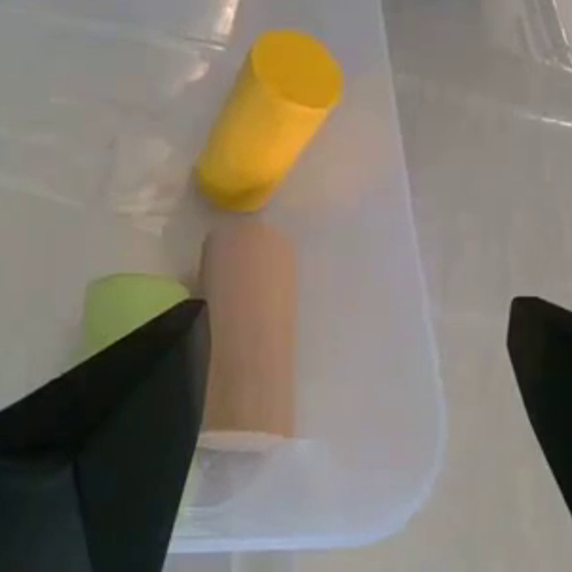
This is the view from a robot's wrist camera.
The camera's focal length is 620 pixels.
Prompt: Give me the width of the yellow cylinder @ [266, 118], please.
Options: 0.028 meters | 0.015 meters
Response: 0.028 meters

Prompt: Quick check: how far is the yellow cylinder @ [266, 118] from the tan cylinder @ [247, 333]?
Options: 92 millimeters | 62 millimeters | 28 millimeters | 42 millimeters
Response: 62 millimeters

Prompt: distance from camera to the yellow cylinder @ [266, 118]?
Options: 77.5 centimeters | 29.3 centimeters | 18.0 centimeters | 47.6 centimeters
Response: 18.0 centimeters

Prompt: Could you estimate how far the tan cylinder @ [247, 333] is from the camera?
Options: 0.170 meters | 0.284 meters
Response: 0.170 meters

